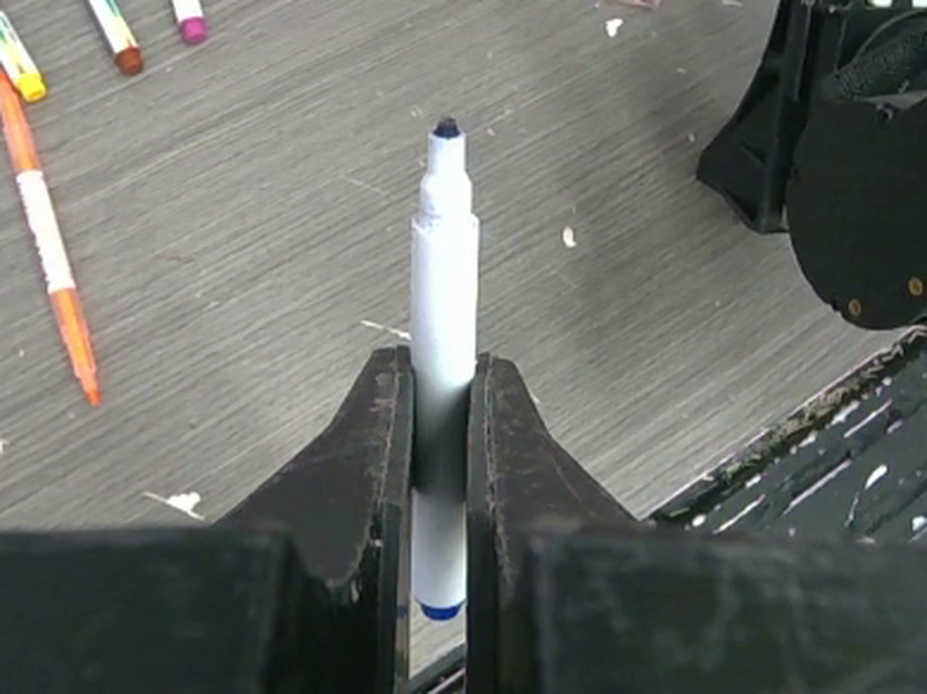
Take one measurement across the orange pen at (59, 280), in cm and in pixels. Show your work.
Real span ≈ 13.6 cm
Endpoints: (0, 72), (94, 401)
Span in the image = √((94 - 0)² + (401 - 72)²) = 342 px
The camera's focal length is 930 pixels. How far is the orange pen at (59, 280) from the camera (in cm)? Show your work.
Depth = focal length · real span / span in the image = 930 · 13.6 / 342 = 37.0 cm
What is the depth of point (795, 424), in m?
0.40
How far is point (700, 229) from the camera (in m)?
0.42
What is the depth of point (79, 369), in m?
0.34
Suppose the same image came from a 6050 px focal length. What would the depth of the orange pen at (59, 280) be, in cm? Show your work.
Depth = focal length · real span / span in the image = 6050 · 13.6 / 342 = 240.6 cm
